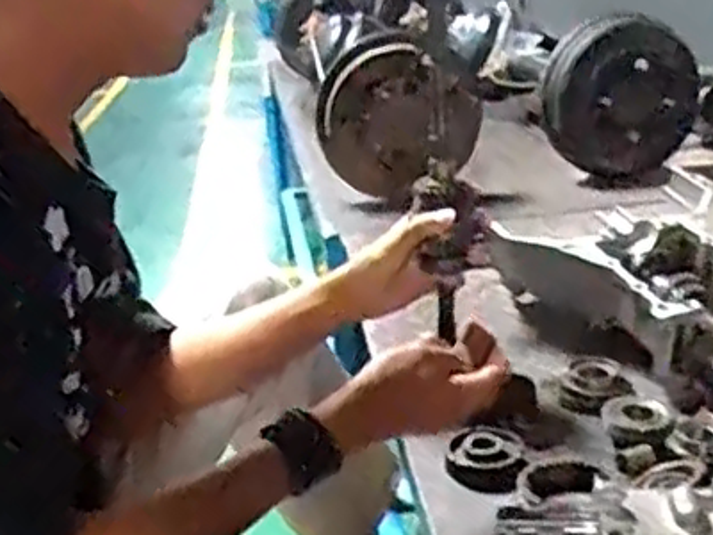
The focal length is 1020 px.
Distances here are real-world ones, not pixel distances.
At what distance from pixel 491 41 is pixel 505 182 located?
1.808 feet

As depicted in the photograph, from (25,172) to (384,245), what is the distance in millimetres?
367

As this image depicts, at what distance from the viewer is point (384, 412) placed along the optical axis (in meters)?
0.72

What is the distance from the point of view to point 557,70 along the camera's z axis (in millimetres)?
1660

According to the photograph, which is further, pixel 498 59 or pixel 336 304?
pixel 498 59

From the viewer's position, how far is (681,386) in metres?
0.97

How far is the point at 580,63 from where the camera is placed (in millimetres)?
1651

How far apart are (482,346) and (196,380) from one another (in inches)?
11.63

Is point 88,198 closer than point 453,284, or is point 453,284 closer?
point 88,198

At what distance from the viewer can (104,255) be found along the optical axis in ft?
2.71

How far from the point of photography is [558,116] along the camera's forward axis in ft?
5.50

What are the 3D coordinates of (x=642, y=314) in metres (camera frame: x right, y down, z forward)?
(0.279, 0.046, 0.981)

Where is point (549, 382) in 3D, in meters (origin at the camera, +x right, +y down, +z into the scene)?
(0.193, 0.115, 1.011)

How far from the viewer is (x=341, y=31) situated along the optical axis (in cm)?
219.7

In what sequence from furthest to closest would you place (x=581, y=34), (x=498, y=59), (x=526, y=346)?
(x=498, y=59), (x=581, y=34), (x=526, y=346)

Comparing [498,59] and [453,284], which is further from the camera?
[498,59]

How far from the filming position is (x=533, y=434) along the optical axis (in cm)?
89.5

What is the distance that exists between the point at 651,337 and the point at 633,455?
16.6 centimetres

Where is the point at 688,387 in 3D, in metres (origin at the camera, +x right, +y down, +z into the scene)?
(0.320, 0.116, 0.970)

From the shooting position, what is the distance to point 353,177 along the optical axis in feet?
5.48

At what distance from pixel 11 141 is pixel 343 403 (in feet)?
0.94

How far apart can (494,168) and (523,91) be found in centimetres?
36.9

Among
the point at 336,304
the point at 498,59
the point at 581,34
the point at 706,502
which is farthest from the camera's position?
the point at 498,59
